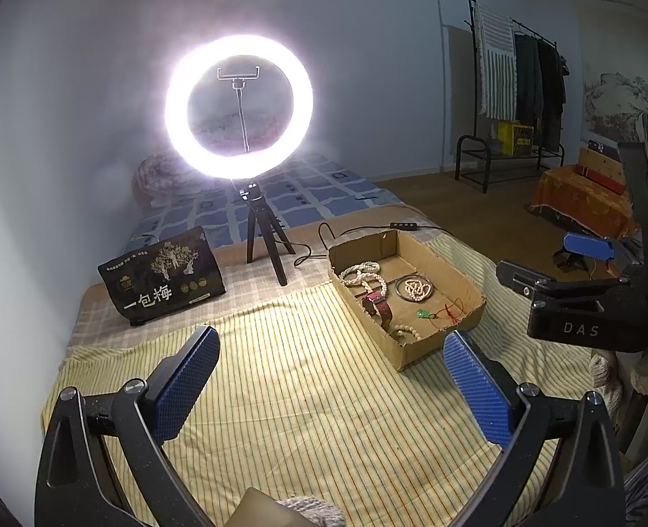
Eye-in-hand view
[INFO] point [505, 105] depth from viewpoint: 1520 mm
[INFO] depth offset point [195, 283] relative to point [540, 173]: -1595 mm
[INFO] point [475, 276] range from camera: 487 mm
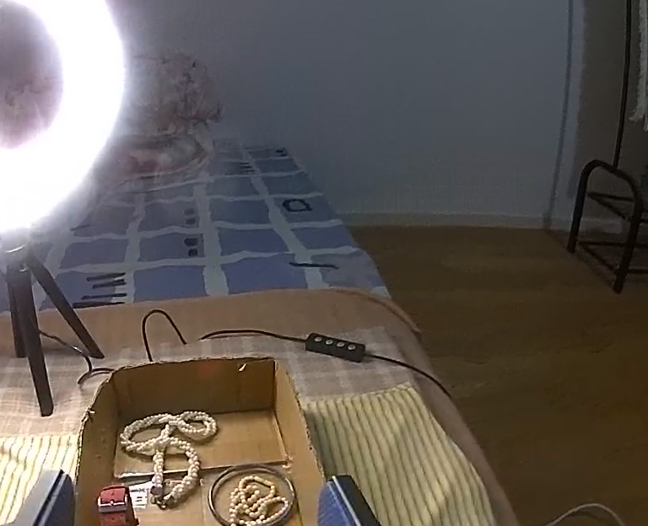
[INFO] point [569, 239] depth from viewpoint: 1919 mm
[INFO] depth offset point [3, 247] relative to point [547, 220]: -1676 mm
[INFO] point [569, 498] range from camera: 828 mm
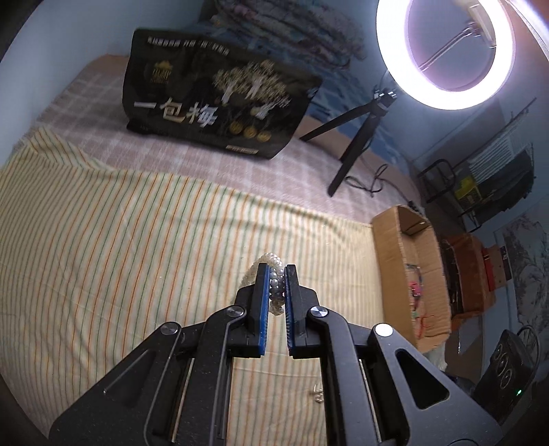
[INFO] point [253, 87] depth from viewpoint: 217 mm
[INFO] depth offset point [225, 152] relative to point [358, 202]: -99 mm
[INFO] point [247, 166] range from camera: 299 mm
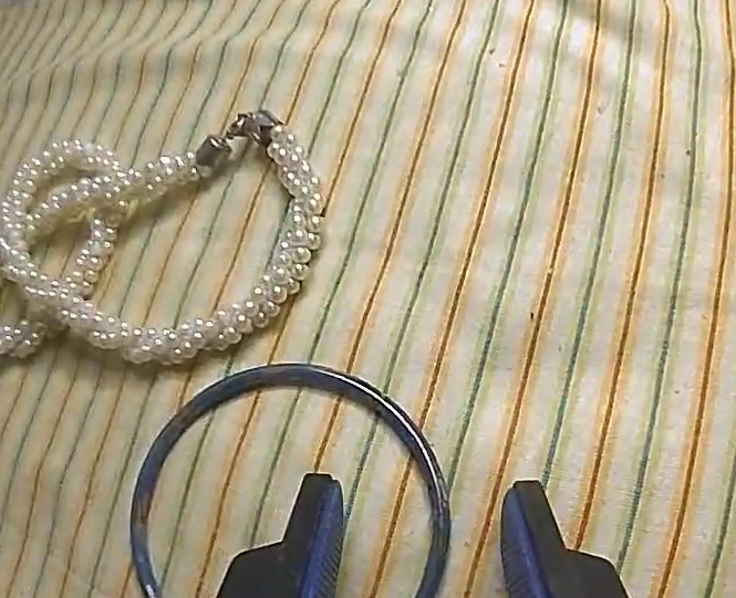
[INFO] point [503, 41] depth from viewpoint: 169 mm
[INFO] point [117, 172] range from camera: 175 mm
